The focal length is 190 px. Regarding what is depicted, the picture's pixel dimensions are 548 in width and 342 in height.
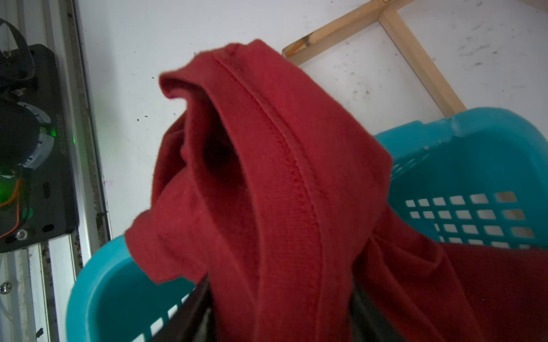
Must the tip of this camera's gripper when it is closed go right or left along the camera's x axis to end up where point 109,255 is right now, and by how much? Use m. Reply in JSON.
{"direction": "left", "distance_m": 0.081}

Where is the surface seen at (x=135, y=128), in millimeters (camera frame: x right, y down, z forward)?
(-153, -42, 208)

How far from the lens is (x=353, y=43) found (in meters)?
0.226

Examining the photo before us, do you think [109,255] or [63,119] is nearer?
[109,255]

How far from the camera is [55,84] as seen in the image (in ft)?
0.683

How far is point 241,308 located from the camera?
58mm

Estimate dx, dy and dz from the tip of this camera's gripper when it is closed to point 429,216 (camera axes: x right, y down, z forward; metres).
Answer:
(0.141, -0.011, 0.082)

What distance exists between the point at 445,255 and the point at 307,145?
125mm

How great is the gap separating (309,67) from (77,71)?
26.3cm

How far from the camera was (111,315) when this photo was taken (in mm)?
95

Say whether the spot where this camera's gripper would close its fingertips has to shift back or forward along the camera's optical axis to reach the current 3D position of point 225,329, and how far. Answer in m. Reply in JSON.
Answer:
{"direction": "back", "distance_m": 0.033}

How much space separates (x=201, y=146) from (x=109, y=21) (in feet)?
0.918

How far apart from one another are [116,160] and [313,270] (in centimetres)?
23.8

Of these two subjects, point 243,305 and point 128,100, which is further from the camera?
point 128,100

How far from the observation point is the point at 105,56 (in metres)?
0.219

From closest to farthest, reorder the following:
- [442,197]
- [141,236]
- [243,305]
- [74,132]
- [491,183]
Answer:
1. [243,305]
2. [141,236]
3. [491,183]
4. [442,197]
5. [74,132]

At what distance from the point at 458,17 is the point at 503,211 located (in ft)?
0.778

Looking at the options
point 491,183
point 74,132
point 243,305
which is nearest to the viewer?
point 243,305

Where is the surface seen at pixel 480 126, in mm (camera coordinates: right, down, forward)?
(114, -23, 107)

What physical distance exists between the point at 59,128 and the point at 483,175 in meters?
0.372

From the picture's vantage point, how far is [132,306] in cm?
10.4

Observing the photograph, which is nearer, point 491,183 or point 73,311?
point 73,311

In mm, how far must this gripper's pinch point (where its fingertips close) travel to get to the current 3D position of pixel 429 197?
148

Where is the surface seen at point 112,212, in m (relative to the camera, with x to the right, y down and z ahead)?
(-0.168, 0.041, 0.197)

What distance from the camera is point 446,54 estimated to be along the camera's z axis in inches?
9.01

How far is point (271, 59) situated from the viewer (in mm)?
64

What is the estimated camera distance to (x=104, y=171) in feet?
0.664
